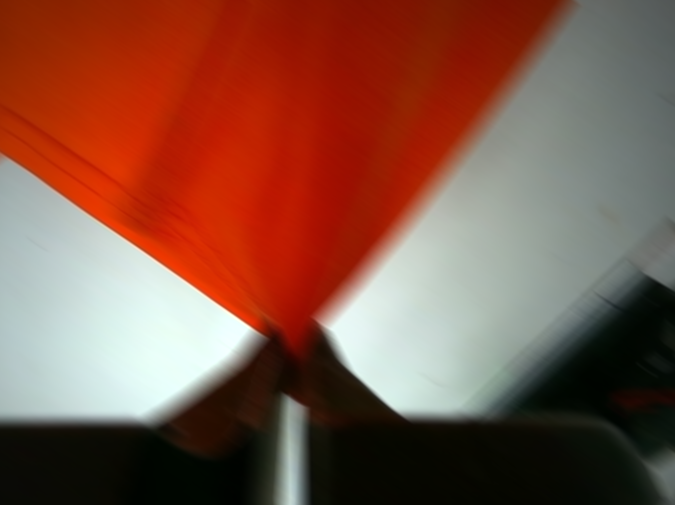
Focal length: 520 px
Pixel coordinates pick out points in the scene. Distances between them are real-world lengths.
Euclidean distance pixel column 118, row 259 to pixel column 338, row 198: 15 cm.
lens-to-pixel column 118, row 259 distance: 23 cm.
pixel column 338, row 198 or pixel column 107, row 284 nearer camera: Pixel column 338, row 198.
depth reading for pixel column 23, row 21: 17 cm.
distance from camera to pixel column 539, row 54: 18 cm.
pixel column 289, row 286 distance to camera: 13 cm.
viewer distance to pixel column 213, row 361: 27 cm.
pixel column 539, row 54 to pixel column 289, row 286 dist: 12 cm.
